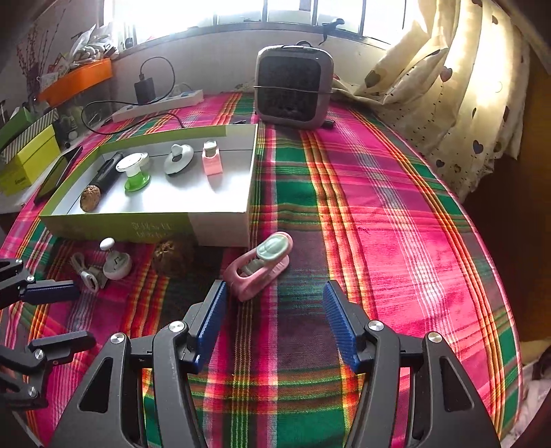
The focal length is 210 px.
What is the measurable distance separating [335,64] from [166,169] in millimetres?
549

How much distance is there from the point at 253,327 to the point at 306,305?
3.6cm

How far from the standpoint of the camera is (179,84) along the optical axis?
1.347 ft

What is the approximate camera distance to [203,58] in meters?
0.43

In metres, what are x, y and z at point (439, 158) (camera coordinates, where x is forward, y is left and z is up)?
(0.550, -0.589, 0.261)

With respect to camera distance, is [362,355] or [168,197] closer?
[362,355]

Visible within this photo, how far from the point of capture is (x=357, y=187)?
0.21 m

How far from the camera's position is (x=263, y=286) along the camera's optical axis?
0.430 feet

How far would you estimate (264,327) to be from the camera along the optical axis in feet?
0.38

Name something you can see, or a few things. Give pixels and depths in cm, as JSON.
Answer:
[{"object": "plaid cloth", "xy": [378, 206], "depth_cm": 18.9}, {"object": "green box", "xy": [113, 225], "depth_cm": 13.0}]

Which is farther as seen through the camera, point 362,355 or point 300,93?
point 300,93

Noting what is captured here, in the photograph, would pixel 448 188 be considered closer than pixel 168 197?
No

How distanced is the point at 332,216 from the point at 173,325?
0.483 feet

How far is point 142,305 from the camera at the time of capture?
0.387 feet

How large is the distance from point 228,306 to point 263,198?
0.10m

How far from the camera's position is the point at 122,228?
133mm

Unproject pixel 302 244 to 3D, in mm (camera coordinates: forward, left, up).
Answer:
(158, -21, -10)

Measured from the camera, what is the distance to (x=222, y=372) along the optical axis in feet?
0.32
